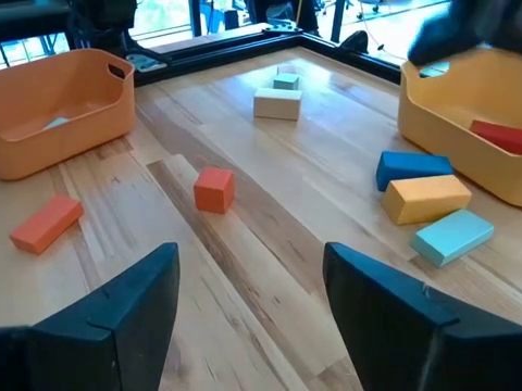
To shrink the gap between the orange cube at (x=213, y=186) and the teal block at (x=460, y=231), which way in the picture should the orange cube at (x=213, y=186) be slid, left or right?
(a) left
(b) right
=> b
Suppose wrapping paper unrolled sideways across the frame reached the small blue cube at (x=402, y=164) first and the orange cube at (x=213, y=186) second. Which edge, right or left, did it start at?
(a) right
(b) left
=> a
